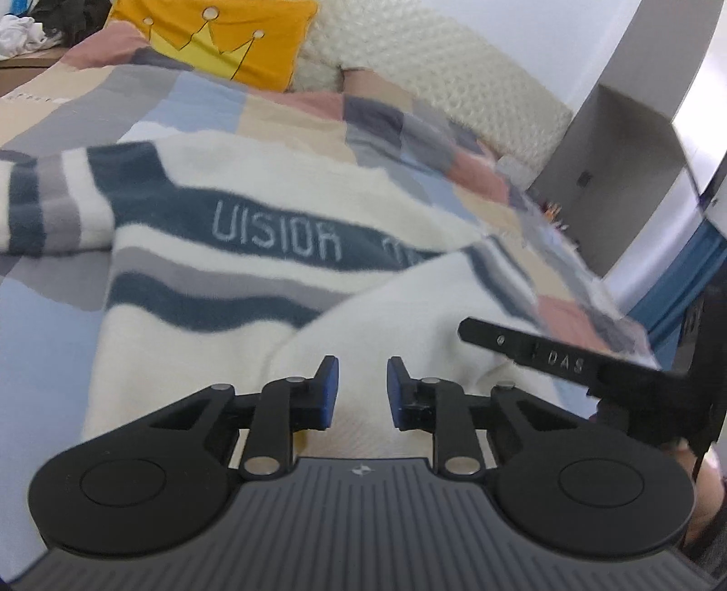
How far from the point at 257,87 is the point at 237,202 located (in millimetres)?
657

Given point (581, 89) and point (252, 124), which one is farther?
point (581, 89)

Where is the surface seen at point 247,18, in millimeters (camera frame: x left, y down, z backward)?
(332, -751, -697)

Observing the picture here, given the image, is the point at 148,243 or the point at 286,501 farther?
the point at 148,243

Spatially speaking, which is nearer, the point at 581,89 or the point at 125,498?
the point at 125,498

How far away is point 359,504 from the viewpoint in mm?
51

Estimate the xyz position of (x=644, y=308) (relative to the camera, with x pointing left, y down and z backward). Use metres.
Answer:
(-1.910, 0.158, -1.750)

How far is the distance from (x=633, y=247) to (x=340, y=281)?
5.703 feet

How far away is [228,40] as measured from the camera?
70.1 centimetres

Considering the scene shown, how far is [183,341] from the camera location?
0.639 feet

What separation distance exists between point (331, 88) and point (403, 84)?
0.26 meters

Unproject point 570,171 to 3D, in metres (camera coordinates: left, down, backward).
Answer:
(-1.080, -0.599, -1.493)

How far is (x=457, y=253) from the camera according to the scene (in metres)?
0.40

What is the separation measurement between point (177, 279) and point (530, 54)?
5.191ft

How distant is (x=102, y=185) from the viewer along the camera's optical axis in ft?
0.80

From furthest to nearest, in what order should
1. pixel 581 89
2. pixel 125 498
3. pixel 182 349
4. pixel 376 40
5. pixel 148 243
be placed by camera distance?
pixel 581 89, pixel 376 40, pixel 148 243, pixel 182 349, pixel 125 498

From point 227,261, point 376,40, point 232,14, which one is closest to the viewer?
point 227,261

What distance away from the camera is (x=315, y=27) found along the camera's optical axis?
0.85 metres

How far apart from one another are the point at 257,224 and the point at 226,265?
0.242 feet

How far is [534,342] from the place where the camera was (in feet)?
0.58

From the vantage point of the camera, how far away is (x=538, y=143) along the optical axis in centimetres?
132.5

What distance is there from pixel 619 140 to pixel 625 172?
0.21 meters

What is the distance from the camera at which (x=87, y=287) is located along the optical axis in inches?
7.60
